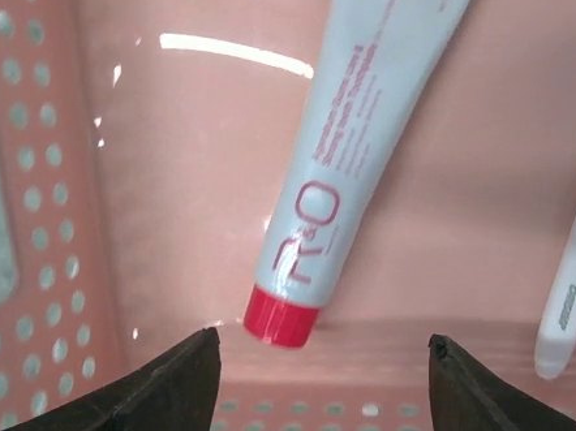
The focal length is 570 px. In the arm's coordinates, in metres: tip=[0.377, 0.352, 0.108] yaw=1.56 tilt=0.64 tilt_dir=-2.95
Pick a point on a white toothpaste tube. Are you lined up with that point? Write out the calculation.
White toothpaste tube: pixel (399, 1)
Spot straight below the gripper: (361, 268)
Error right in the picture ≈ 0.014 m
Error up in the picture ≈ 0.098 m
Picture right, in the arm's axes = (cos(yaw), sin(yaw)) = (cos(1.56), sin(1.56)) = (0.011, 1.000)
Picture up, in the arm's axes = (-sin(yaw), cos(yaw)) = (-1.000, 0.011)
Move = error right × picture right + error up × picture up = 0.014 × (0.011, 1.000) + 0.098 × (-1.000, 0.011) = (-0.098, 0.015) m
Goal = tip + move = (0.377, 0.352) + (-0.098, 0.015) = (0.279, 0.367) m
Distance to move = √((-0.098)² + 0.015²) = 0.099 m
Lined up (within 0.02 m)? 0.099 ≥ 0.02, so no
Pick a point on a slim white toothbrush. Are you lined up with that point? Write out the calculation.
Slim white toothbrush: pixel (575, 276)
Spot straight below the gripper: (361, 268)
Error right in the picture ≈ 0.083 m
Error up in the picture ≈ 0.001 m
Picture right, in the arm's axes = (cos(yaw), sin(yaw)) = (cos(1.56), sin(1.56)) = (0.011, 1.000)
Picture up, in the arm's axes = (-sin(yaw), cos(yaw)) = (-1.000, 0.011)
Move = error right × picture right + error up × picture up = 0.083 × (0.011, 1.000) + 0.001 × (-1.000, 0.011) = (0.000, 0.083) m
Goal = tip + move = (0.377, 0.352) + (0.000, 0.083) = (0.377, 0.435) m
Distance to move = √(0.000² + 0.083²) = 0.083 m
Lined up (within 0.02 m)? 0.083 ≥ 0.02, so no
